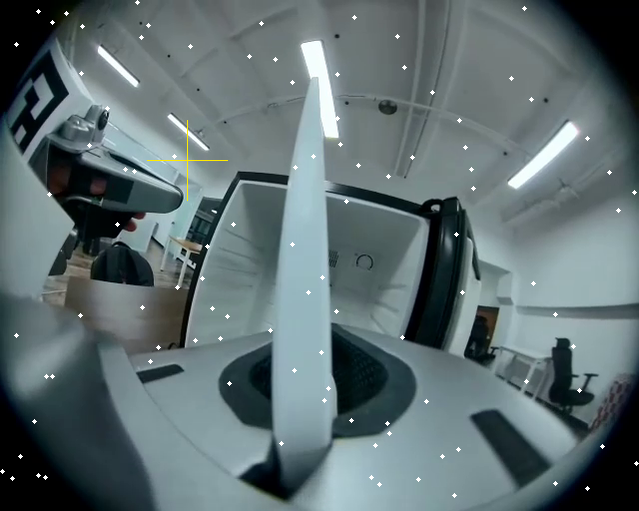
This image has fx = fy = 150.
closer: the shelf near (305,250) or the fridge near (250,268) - The shelf.
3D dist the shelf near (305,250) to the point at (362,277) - 36.1 centimeters.
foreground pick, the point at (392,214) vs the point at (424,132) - The point at (392,214).
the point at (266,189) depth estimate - 27.7 centimeters.
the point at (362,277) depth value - 40.3 centimeters.
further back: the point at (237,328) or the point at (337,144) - The point at (337,144).
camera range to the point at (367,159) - 261.6 centimeters.
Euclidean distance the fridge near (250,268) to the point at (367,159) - 313.9 centimeters.
